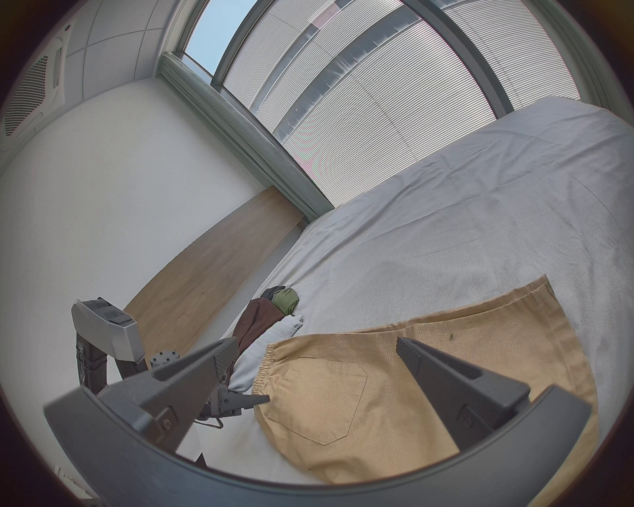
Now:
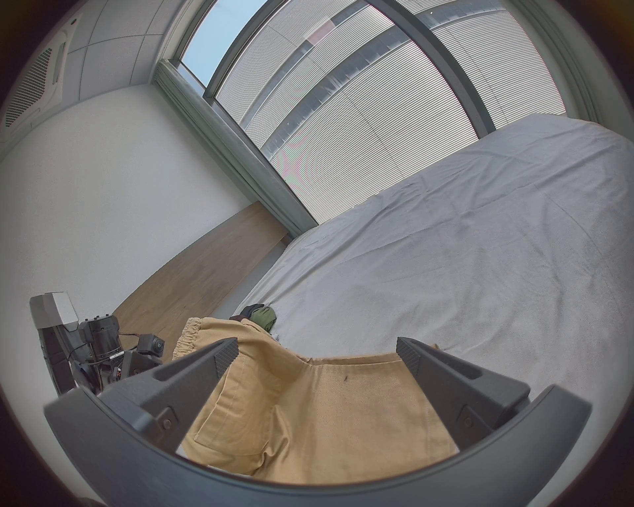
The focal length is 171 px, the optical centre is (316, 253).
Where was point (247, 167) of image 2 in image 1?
[260, 152]
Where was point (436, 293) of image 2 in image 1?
[472, 265]
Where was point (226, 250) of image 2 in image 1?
[242, 235]
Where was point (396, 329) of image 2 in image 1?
[434, 303]
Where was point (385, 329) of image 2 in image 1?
[422, 303]
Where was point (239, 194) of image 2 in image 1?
[253, 180]
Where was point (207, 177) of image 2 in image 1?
[220, 164]
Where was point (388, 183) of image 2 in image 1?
[406, 164]
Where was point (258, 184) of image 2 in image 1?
[272, 168]
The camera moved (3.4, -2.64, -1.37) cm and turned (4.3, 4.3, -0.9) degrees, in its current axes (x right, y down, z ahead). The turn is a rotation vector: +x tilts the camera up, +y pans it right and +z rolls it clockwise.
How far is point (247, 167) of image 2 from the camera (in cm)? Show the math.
Same point in image 1: (260, 152)
Lens distortion: too large to triangulate
Depth by eye ≈ 120.0 cm
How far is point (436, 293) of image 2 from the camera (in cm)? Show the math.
Same point in image 1: (472, 265)
Lens distortion: too large to triangulate
Depth by eye ≈ 24.1 cm
